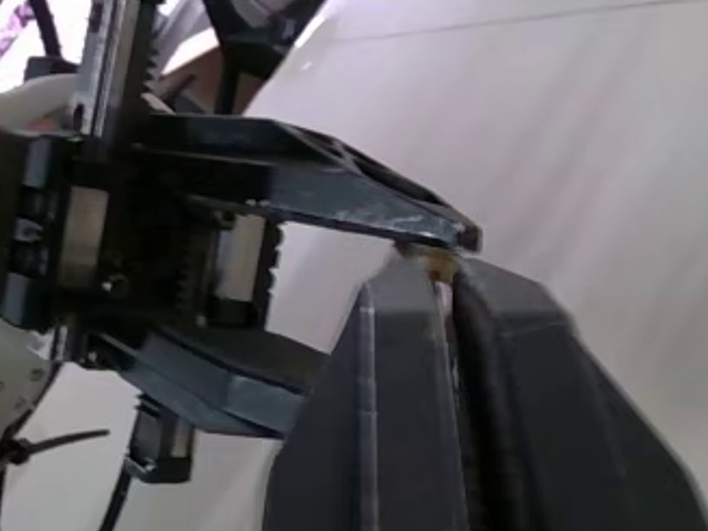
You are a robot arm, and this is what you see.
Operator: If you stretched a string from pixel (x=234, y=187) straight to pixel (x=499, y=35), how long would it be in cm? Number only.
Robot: 28.5
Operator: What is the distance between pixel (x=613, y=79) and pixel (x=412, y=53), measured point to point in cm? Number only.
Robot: 18.3
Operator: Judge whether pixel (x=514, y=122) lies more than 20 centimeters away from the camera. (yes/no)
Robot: Yes.
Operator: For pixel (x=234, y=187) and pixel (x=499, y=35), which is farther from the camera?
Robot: pixel (x=499, y=35)
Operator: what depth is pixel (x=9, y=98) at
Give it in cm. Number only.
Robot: 16.8
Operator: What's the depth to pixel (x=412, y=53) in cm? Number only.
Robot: 48.4
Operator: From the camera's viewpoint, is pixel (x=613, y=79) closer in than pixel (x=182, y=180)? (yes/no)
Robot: No.
